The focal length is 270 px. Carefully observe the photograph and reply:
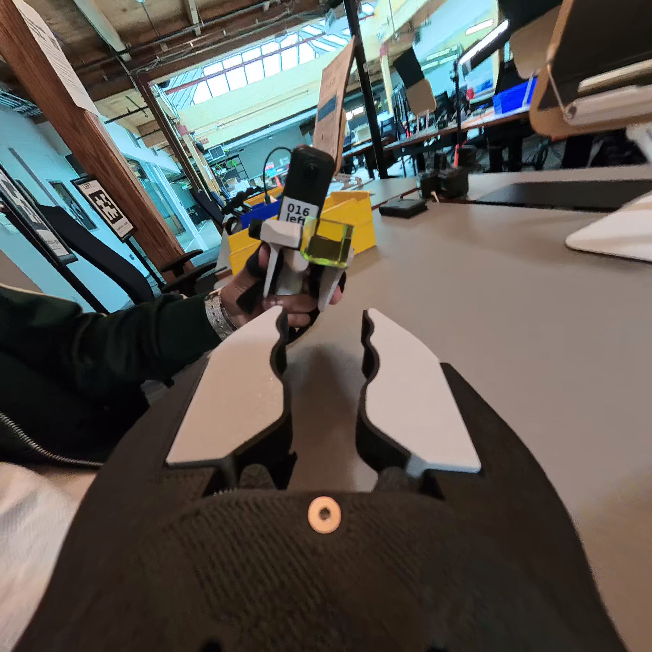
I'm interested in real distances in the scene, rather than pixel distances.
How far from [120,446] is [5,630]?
0.233 meters

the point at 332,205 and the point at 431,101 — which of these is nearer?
the point at 332,205

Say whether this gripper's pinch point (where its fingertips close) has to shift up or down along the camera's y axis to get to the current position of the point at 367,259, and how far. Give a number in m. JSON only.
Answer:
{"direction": "up", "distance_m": 0.119}

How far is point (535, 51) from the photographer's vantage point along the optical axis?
1.423 meters

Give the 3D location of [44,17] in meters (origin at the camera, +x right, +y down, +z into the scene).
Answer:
(-3.388, -3.716, 3.299)

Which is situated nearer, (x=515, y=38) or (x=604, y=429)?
(x=604, y=429)

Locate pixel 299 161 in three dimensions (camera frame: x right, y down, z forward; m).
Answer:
(-0.026, -0.162, 0.269)

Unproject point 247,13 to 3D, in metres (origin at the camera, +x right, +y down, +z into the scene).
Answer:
(-1.266, -5.041, 4.407)

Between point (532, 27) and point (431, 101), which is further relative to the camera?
point (431, 101)

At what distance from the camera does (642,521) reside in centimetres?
12.8

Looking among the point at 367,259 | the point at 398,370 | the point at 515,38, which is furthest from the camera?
the point at 515,38

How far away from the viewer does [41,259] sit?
312.5cm

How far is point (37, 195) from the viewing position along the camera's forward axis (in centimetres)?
369.2

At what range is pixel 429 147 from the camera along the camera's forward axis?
2.397 m

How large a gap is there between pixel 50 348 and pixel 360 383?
0.369 m

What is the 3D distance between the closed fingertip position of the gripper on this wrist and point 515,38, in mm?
2240

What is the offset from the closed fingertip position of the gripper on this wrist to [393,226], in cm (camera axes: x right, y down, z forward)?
(15.4, -22.0, 47.7)

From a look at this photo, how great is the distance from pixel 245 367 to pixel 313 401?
0.186 m

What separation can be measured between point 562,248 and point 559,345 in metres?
0.179

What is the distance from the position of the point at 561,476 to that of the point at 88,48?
6.685m

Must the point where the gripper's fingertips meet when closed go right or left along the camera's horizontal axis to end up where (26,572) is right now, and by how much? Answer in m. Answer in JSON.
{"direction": "left", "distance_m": 0.205}

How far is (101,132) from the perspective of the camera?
55.61 inches

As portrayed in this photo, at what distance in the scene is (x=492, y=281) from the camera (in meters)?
0.324

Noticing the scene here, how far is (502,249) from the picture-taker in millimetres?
377

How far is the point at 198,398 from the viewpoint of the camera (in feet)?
0.257

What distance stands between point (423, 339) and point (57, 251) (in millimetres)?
902

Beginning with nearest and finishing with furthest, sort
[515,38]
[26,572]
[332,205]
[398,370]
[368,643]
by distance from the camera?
[368,643]
[398,370]
[26,572]
[332,205]
[515,38]
